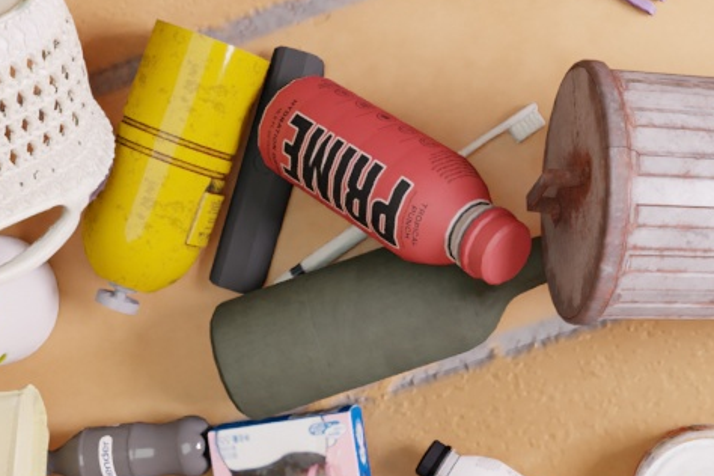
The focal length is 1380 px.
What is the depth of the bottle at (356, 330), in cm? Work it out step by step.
Edge pixels: (217, 370), (542, 260)
Actual size across the line of sight ≈ 19.2 cm
Size in the image = √((542 - 217)² + (370 - 260)²) = 343 px
Depth = focal length × actual size / size in the image = 1380 × 19.2 / 343 = 77.2 cm
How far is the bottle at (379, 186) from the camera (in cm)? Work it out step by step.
Edge pixels: (260, 128), (541, 128)
Actual size across the line of sight ≈ 15.1 cm
Size in the image = 541 - 260 = 281 px
Depth = focal length × actual size / size in the image = 1380 × 15.1 / 281 = 74.2 cm
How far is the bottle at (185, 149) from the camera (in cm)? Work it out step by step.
Edge pixels: (216, 39), (118, 311)
Actual size across the line of sight ≈ 16.6 cm
Size in the image = √((216 - 118)² + (311 - 39)²) = 289 px
Depth = focal length × actual size / size in the image = 1380 × 16.6 / 289 = 79.3 cm
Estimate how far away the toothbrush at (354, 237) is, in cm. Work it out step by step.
Edge pixels: (275, 284), (539, 109)
Actual size across the line of sight ≈ 18.4 cm
Size in the image = √((539 - 275)² + (284 - 109)²) = 317 px
Depth = focal length × actual size / size in the image = 1380 × 18.4 / 317 = 80.1 cm
